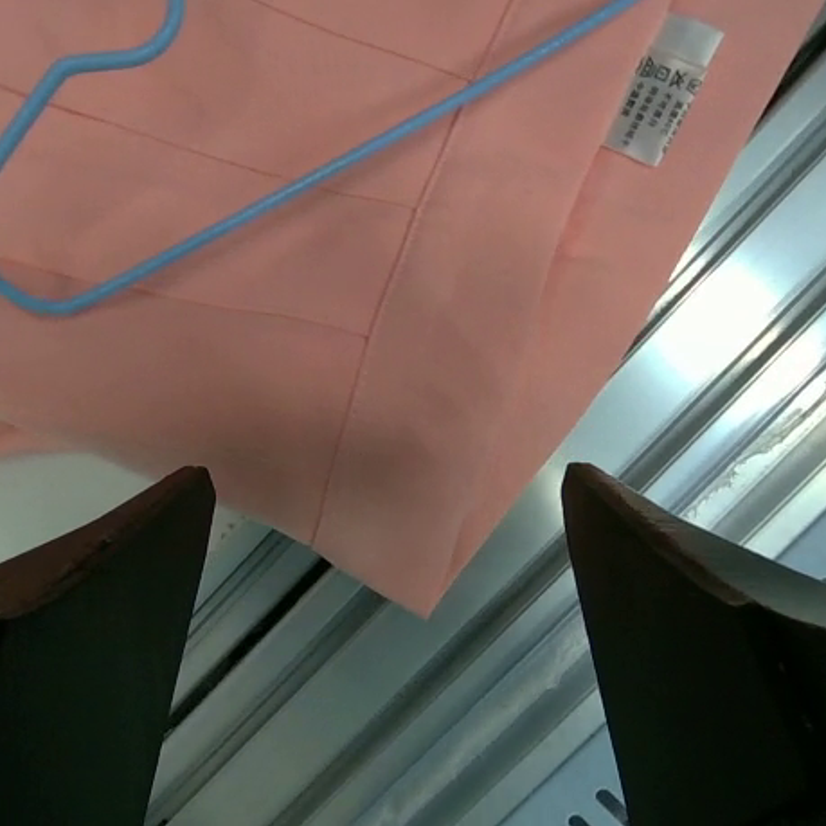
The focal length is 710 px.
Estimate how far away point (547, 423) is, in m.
0.203
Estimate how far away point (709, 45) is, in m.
0.194
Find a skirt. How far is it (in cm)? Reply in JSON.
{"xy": [263, 267], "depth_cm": 19.9}
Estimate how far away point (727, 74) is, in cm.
19.4
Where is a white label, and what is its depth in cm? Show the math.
Location: (659, 89)
Opposite edges: (629, 156), (698, 19)
Size in the image = sqrt((698 - 629)^2 + (156 - 19)^2) = 153 px
Real size ≈ 4.1 cm
Distance from the camera = focal length * real size / size in the image = 710 * 4.1 / 153 = 19.0 cm
